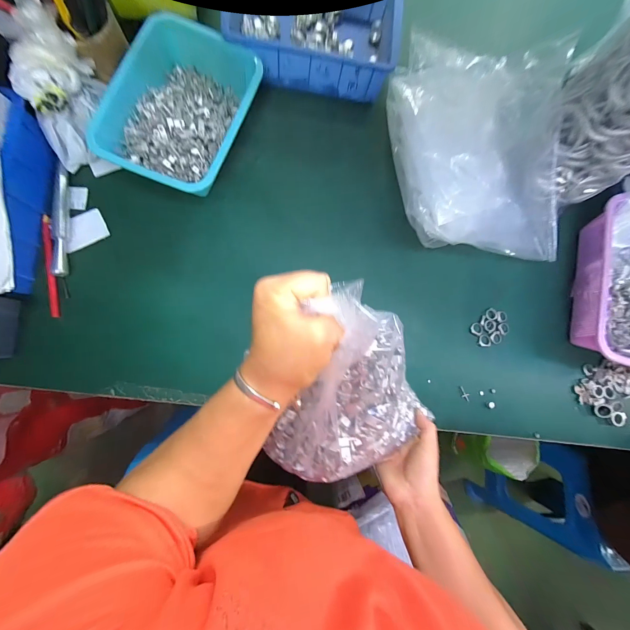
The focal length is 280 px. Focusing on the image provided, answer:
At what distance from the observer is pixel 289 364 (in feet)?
0.59

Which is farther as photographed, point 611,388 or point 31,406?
point 31,406

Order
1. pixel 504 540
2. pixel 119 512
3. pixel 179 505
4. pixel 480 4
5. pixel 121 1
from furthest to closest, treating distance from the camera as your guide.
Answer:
pixel 504 540, pixel 480 4, pixel 121 1, pixel 179 505, pixel 119 512

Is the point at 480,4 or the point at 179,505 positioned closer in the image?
the point at 179,505

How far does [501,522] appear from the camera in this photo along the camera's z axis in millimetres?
1219

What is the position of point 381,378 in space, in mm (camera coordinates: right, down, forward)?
(73, 69, 301)

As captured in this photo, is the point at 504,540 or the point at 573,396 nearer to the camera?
the point at 573,396

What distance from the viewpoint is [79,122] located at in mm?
428

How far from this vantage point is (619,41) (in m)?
0.40

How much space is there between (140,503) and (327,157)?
583mm

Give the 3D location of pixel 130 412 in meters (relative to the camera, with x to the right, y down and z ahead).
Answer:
(-0.647, 0.342, 0.970)

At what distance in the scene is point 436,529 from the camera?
12.11 inches

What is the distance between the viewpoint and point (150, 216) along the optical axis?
18.62 inches

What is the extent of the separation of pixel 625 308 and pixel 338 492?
0.75 metres

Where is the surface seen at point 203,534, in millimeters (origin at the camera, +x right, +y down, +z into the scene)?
(-85, 168, 211)

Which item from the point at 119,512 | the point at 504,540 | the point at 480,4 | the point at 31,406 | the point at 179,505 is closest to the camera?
the point at 119,512

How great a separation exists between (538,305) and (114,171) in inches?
31.48

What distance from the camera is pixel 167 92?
454 millimetres

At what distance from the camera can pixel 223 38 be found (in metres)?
0.44

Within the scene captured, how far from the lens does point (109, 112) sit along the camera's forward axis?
418 mm

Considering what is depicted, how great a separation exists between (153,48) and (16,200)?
1.051 ft

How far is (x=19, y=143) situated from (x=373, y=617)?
68.4 centimetres

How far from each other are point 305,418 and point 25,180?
0.55 metres
